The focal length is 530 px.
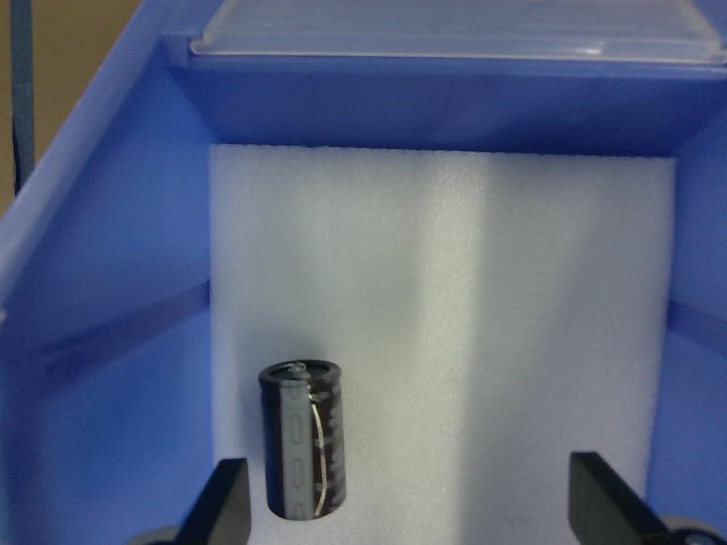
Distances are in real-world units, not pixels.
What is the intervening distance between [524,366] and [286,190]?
0.396 ft

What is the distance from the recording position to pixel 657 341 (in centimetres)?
21.0

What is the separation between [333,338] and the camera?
220 mm

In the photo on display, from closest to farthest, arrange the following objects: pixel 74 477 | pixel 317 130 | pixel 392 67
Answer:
1. pixel 74 477
2. pixel 392 67
3. pixel 317 130

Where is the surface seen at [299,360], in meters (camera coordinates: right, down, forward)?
(-0.030, 0.039, 0.221)

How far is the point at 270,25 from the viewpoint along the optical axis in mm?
163

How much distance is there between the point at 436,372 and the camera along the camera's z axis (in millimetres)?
218

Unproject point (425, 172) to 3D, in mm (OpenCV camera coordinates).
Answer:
(22, -39, 209)

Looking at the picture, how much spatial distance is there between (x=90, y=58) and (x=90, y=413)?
15.6 cm

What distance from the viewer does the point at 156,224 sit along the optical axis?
0.562ft

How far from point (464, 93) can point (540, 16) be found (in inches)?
1.29

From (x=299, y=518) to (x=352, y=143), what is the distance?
14.8 cm

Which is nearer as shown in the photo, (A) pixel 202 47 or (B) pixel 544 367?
(A) pixel 202 47

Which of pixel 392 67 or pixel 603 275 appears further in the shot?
pixel 603 275

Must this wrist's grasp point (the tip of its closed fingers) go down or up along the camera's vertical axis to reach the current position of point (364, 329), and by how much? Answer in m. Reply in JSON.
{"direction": "up", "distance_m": 0.035}

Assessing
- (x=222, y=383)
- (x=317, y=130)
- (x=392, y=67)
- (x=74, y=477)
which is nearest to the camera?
(x=74, y=477)

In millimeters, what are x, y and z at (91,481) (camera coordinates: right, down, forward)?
(-76, 58, 143)

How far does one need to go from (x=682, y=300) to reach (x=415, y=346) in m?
0.104

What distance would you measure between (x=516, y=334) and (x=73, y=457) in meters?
0.159

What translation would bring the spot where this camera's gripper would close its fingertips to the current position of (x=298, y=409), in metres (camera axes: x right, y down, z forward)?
(-0.038, -0.007, 0.039)

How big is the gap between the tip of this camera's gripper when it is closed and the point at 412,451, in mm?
66

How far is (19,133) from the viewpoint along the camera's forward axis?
0.227m

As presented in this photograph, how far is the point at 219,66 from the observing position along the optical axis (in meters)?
0.163

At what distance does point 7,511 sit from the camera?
111 millimetres

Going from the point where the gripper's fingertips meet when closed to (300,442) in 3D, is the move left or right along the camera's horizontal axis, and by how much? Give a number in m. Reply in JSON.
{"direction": "left", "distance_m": 0.038}

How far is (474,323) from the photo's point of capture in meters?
0.215

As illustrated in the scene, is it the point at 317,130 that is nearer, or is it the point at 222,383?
the point at 317,130
